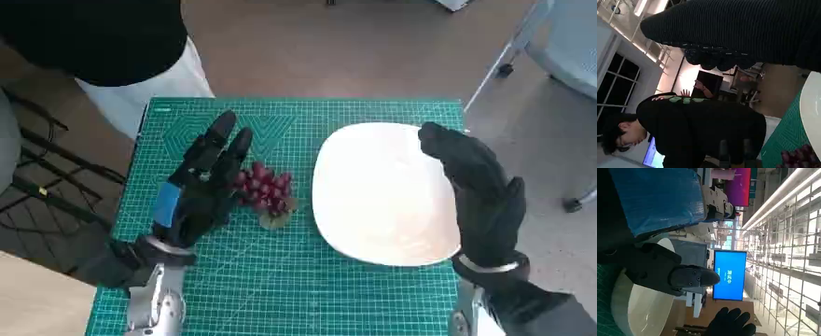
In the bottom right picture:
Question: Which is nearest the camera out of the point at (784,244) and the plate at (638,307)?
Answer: the plate at (638,307)

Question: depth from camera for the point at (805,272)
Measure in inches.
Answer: 120.5in

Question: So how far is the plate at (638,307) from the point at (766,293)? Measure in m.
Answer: 4.754m

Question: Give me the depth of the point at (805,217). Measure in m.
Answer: 3.234m

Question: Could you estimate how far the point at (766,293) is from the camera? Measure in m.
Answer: 4.451m

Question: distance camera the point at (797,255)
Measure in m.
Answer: 3.397m

